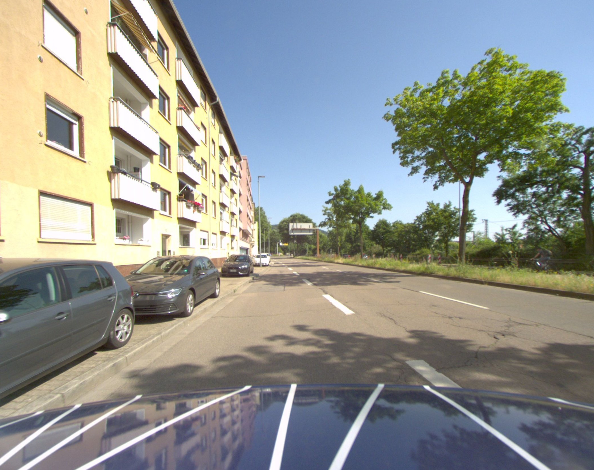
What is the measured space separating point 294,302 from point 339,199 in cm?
2161

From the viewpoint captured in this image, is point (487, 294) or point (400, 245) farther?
point (400, 245)

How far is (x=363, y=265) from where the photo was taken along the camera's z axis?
24.6 m

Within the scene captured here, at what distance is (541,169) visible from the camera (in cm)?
2043

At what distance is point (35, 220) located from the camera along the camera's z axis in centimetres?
702

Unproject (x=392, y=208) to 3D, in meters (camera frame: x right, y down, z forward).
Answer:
(10.08, -2.70, 27.58)

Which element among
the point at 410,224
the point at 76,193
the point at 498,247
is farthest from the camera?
the point at 410,224

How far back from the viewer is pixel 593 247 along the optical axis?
62.5 ft

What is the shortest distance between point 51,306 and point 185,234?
16.4 meters

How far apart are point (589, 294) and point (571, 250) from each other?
23663mm

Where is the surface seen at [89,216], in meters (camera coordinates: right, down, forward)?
(-7.17, -0.63, 8.93)

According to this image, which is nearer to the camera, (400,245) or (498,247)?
(498,247)

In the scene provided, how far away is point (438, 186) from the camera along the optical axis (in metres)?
17.0

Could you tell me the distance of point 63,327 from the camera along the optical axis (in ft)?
9.65

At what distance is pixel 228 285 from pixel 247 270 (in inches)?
120

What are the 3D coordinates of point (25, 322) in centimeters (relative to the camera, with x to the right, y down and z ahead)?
(-296, 95, 271)

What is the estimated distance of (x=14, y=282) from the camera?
2.72 metres

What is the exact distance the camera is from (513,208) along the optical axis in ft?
79.8

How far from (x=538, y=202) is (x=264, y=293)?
28901mm

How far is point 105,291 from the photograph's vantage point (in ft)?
12.9

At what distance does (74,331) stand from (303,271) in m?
19.6

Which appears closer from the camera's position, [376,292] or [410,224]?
[376,292]

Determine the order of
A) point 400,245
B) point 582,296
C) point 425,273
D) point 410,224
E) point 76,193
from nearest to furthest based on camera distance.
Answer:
point 582,296 < point 76,193 < point 425,273 < point 410,224 < point 400,245
